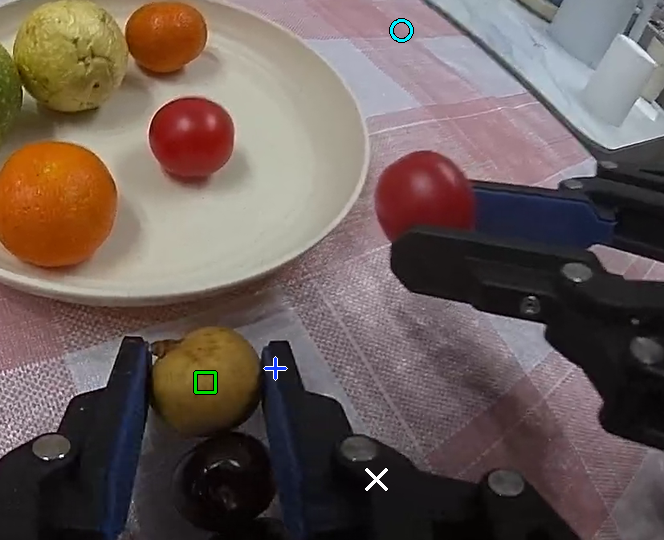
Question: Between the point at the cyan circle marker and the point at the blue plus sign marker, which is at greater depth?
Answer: The point at the cyan circle marker.

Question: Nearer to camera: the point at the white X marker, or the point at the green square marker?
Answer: The point at the white X marker.

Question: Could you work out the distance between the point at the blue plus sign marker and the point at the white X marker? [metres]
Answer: 0.042 m.

